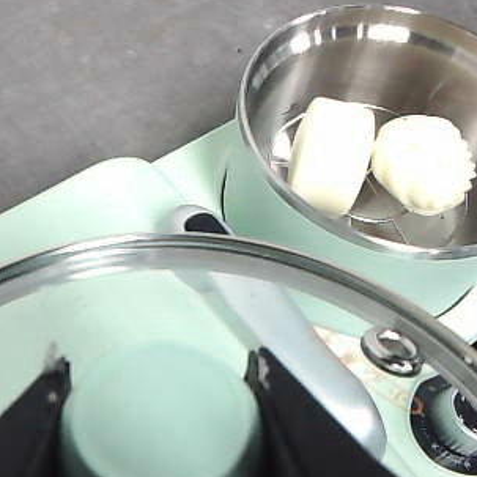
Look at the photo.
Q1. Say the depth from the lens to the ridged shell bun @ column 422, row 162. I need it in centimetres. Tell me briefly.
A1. About 36.4 cm.

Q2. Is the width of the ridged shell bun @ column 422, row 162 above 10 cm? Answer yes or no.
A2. No

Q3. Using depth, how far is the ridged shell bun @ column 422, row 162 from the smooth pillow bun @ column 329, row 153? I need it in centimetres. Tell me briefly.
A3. Somewhere around 4.7 cm.

